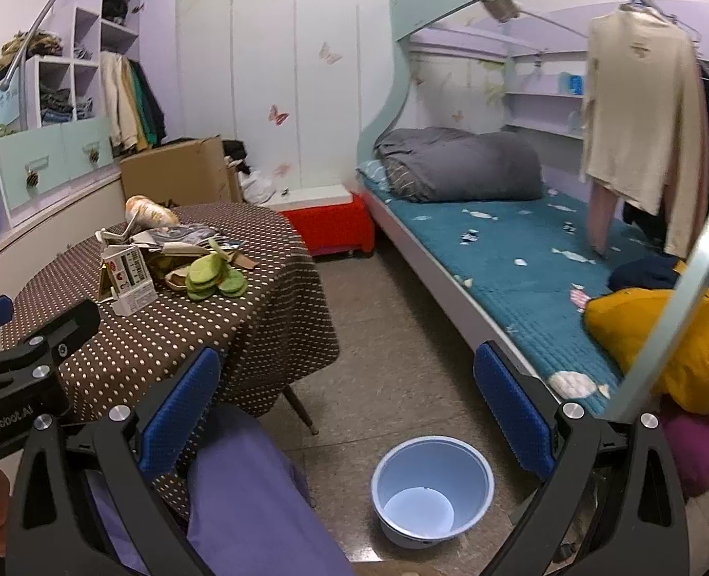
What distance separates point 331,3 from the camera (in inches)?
52.90

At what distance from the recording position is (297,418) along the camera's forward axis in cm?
97.4

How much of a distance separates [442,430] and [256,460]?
28.89 inches

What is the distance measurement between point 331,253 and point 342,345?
830 mm

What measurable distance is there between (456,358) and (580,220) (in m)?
0.920

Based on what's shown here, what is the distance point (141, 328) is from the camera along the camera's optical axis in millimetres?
281

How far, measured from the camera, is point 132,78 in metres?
1.027

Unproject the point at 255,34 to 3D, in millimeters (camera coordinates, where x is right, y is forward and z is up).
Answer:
(-591, 1366, 1495)

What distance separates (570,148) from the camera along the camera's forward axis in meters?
1.463

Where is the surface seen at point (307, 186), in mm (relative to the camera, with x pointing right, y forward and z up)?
(-305, 1953, 648)

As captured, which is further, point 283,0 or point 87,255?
point 283,0

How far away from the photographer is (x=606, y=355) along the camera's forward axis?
1.673 feet

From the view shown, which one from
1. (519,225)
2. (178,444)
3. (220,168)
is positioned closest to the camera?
(178,444)

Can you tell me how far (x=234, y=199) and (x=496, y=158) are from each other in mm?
1418

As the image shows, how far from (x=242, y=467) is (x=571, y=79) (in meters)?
2.131

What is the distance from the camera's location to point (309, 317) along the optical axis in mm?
500

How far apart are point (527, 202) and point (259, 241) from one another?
1.523 metres

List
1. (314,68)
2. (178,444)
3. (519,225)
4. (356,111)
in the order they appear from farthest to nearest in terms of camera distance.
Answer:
1. (356,111)
2. (314,68)
3. (519,225)
4. (178,444)

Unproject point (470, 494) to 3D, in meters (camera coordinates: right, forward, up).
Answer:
(0.274, 0.599, -0.496)

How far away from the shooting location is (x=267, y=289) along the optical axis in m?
0.353

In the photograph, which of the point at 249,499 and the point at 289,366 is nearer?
the point at 249,499

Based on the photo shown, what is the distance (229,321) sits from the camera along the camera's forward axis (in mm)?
301

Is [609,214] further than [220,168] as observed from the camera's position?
No
